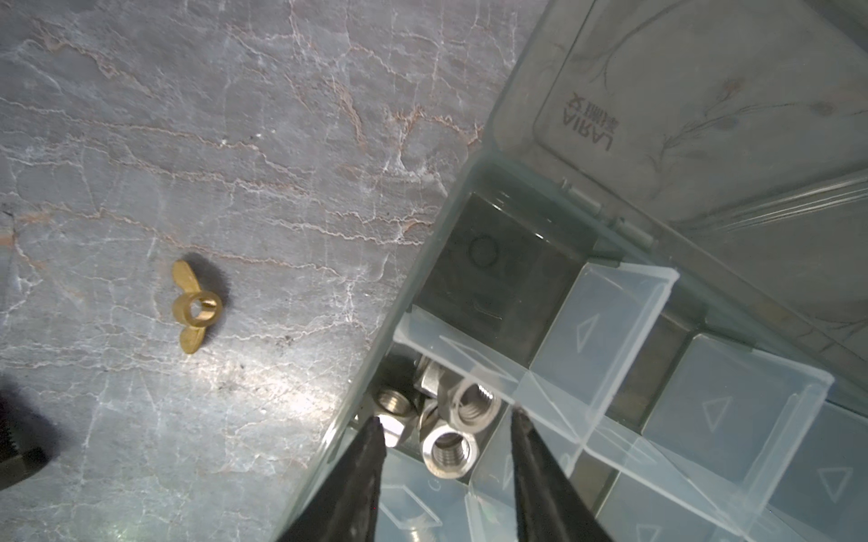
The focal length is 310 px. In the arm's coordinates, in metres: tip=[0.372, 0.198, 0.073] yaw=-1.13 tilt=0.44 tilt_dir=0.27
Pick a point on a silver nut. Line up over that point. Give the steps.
Silver nut: at (468, 405)
Where the gripper would land: (445, 390)
Error right in the image ≈ 0.010 m
Error up in the image ≈ -0.008 m
Image right, in the arm's axes = (cos(yaw), sin(yaw)) = (cos(-1.13), sin(-1.13)) = (0.427, -0.904)
Image up, in the arm's axes = (-sin(yaw), cos(yaw)) = (0.904, 0.427)
Move = error right × image right + error up × image up = 0.010 × (0.427, -0.904) + (-0.008) × (0.904, 0.427) = (-0.003, -0.012) m
Goal = tip + move = (0.372, 0.198) + (-0.003, -0.012) = (0.369, 0.186) m
Length of the move = √((-0.003)² + (-0.012)²) = 0.012 m
Lined up before moving (within 0.02 m)? 0.012 < 0.02, so yes
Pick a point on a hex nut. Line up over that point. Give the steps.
Hex nut: at (393, 407)
Where the gripper would land: (445, 390)
Error right in the image ≈ -0.022 m
Error up in the image ≈ -0.012 m
Image right, in the arm's axes = (cos(yaw), sin(yaw)) = (cos(-1.13), sin(-1.13)) = (0.427, -0.904)
Image up, in the arm's axes = (-sin(yaw), cos(yaw)) = (0.904, 0.427)
Move = error right × image right + error up × image up = -0.022 × (0.427, -0.904) + (-0.012) × (0.904, 0.427) = (-0.020, 0.015) m
Goal = tip + move = (0.372, 0.198) + (-0.020, 0.015) = (0.352, 0.213) m
Length of the move = √((-0.020)² + 0.015²) = 0.025 m
Lined up before moving (within 0.02 m)? 0.025 ≥ 0.02, so no
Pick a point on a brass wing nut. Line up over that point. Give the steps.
Brass wing nut: at (197, 307)
Where the gripper would land: (445, 390)
Error right in the image ≈ -0.112 m
Error up in the image ≈ 0.030 m
Image right, in the arm's axes = (cos(yaw), sin(yaw)) = (cos(-1.13), sin(-1.13)) = (0.427, -0.904)
Image up, in the arm's axes = (-sin(yaw), cos(yaw)) = (0.904, 0.427)
Move = error right × image right + error up × image up = -0.112 × (0.427, -0.904) + 0.030 × (0.904, 0.427) = (-0.021, 0.114) m
Goal = tip + move = (0.372, 0.198) + (-0.021, 0.114) = (0.351, 0.312) m
Length of the move = √((-0.021)² + 0.114²) = 0.116 m
Lined up before moving (within 0.02 m)? 0.116 ≥ 0.02, so no
